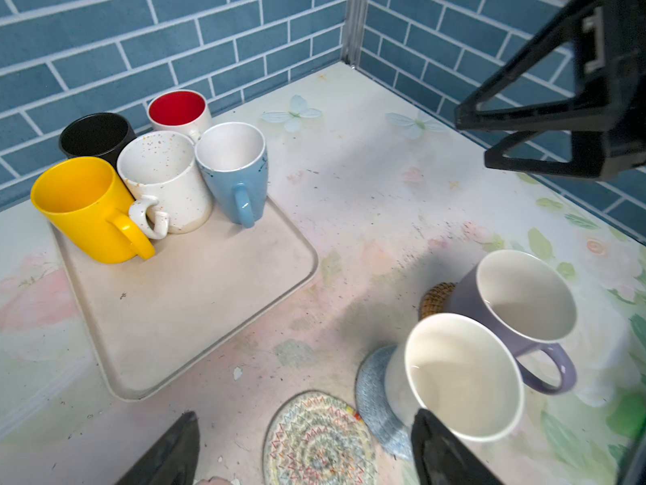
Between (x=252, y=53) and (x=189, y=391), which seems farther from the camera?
(x=252, y=53)

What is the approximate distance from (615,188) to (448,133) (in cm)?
26.3

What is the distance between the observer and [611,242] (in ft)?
1.398

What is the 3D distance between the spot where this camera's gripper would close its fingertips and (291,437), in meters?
0.199

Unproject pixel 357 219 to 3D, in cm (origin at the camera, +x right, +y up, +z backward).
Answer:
(4.8, 2.9, -40.9)

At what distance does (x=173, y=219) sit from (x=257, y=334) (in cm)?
17.1

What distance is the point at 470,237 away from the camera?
1.341ft

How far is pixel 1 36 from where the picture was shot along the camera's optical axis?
31.5 cm

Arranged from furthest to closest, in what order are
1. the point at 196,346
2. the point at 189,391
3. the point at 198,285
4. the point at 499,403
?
1. the point at 198,285
2. the point at 196,346
3. the point at 189,391
4. the point at 499,403

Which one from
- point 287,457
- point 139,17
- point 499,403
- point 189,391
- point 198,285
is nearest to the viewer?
point 499,403

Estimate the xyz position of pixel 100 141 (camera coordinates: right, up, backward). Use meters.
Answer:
(-0.295, 0.124, -0.349)

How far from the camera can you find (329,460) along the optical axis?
9.53 inches

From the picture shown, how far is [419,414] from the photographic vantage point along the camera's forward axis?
0.087 m

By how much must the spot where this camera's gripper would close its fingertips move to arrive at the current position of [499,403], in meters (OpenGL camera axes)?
(0.141, -0.056, -0.118)

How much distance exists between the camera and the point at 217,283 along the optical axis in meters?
0.332

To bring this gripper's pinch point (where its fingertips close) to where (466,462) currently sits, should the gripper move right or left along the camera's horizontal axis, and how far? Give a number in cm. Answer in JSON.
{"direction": "right", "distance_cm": 4.3}

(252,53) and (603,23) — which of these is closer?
(603,23)

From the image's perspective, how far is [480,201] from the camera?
1.478 feet

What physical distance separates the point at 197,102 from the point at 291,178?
6.81 inches

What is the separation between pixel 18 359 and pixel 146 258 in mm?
165

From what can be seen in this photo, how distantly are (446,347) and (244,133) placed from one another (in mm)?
309

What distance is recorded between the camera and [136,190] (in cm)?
29.1

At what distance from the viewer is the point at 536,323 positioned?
0.280 metres

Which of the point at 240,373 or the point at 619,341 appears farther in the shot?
the point at 619,341

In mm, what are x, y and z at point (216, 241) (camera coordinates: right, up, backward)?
(-149, -1, -366)

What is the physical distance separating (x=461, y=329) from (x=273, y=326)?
0.635 ft

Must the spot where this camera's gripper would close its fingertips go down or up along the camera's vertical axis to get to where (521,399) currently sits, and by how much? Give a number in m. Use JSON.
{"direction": "down", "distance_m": 0.045}
